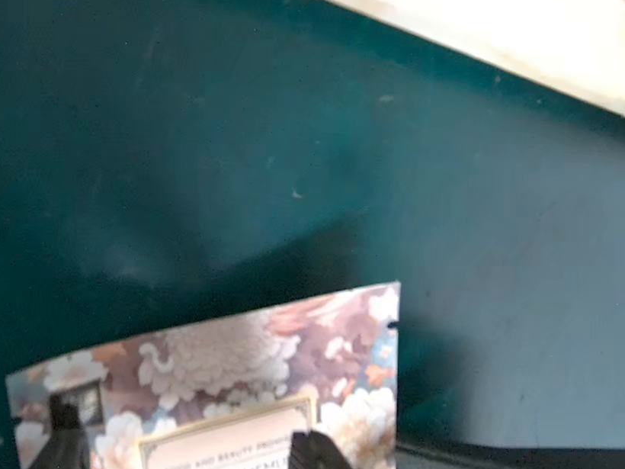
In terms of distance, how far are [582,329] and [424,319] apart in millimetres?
85

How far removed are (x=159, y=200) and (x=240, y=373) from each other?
0.120 feet

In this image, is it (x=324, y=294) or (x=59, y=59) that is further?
(x=324, y=294)

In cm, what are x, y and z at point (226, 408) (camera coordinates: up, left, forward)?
(-3.2, 1.8, 10.3)

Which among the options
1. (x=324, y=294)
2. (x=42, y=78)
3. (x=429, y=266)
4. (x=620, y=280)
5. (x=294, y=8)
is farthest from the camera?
(x=620, y=280)

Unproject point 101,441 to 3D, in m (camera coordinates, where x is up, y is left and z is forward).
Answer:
(-0.035, 0.038, 0.091)

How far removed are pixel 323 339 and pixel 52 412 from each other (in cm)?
5.6

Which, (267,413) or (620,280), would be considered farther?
(620,280)

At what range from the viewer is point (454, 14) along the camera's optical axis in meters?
0.09

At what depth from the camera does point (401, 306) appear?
141mm

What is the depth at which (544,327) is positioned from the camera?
7.47 inches

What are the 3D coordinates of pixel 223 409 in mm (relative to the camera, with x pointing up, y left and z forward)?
(-32, 18, 103)

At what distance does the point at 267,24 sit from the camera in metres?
0.09

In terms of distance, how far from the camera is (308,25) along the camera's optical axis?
3.91 inches

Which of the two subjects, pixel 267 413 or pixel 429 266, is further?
pixel 429 266

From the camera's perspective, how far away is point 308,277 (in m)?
0.12

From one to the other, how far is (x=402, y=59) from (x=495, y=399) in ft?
0.36

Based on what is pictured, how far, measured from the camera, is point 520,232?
0.17 metres

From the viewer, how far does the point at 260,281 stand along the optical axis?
11.0 cm

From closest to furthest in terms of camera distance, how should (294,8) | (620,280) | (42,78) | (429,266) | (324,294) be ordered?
(42,78) < (294,8) < (324,294) < (429,266) < (620,280)

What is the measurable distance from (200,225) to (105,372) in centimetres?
3.0

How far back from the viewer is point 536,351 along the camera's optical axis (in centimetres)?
19.0
